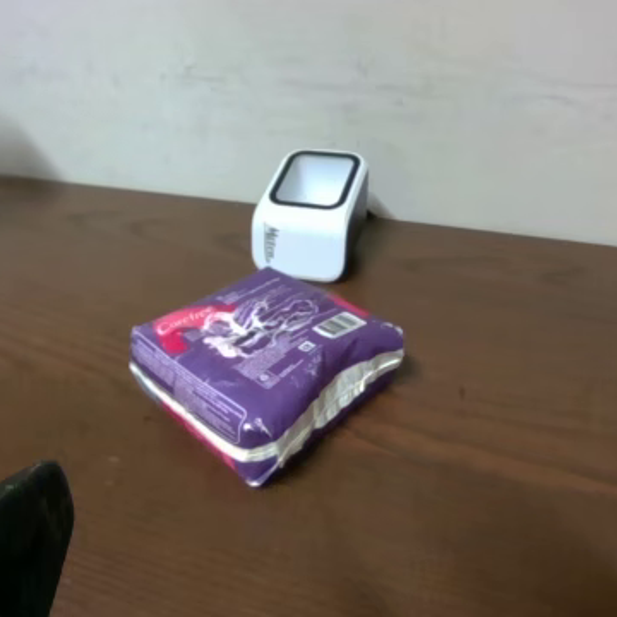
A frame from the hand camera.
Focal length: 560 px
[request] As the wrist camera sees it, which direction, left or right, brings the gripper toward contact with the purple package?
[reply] Left.
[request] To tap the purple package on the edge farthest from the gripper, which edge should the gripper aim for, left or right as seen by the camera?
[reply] Left.
